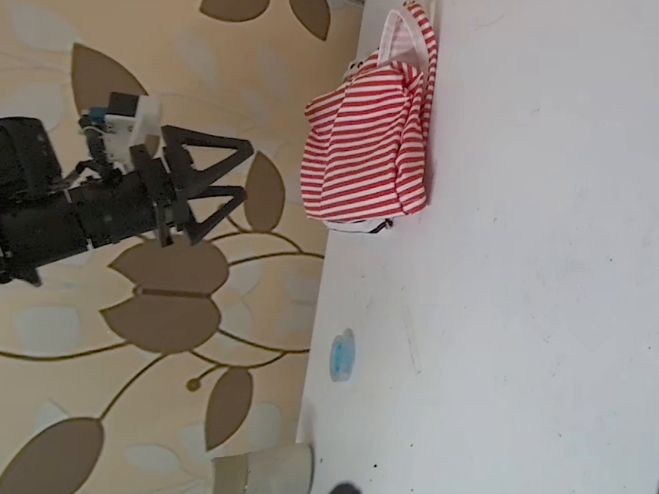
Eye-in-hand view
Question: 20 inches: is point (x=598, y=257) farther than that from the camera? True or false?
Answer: false

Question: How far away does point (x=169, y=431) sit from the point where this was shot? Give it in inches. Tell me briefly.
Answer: Estimated at 34.1 inches.

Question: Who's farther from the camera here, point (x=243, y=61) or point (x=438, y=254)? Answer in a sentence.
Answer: Point (x=243, y=61) is more distant.

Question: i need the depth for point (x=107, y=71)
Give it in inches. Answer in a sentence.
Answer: I'd estimate 31.9 inches.

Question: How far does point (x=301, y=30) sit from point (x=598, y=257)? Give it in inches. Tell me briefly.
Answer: Roughly 27.4 inches in a straight line.

